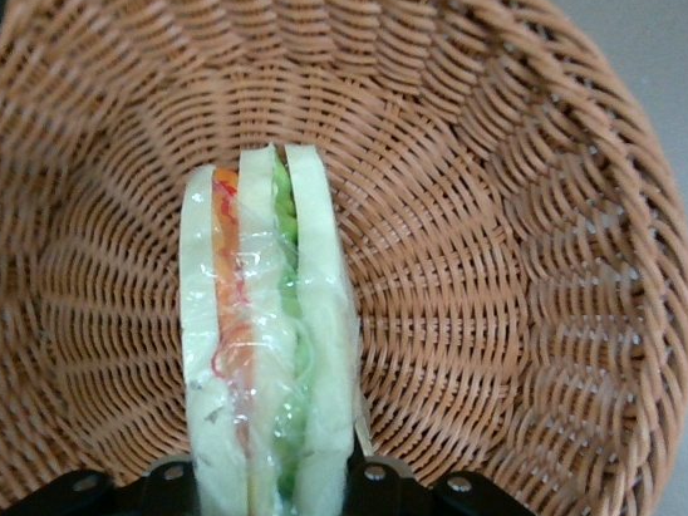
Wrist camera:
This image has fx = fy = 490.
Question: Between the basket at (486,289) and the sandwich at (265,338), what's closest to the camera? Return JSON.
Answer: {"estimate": "sandwich"}

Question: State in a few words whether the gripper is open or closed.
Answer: Open, around the sandwich

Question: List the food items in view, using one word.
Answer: Sandwich

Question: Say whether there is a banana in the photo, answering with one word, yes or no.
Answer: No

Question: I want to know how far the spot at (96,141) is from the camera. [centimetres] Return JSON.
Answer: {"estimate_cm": 21.4}

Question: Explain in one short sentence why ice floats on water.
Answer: Ice floats because it is less dense than liquid water.

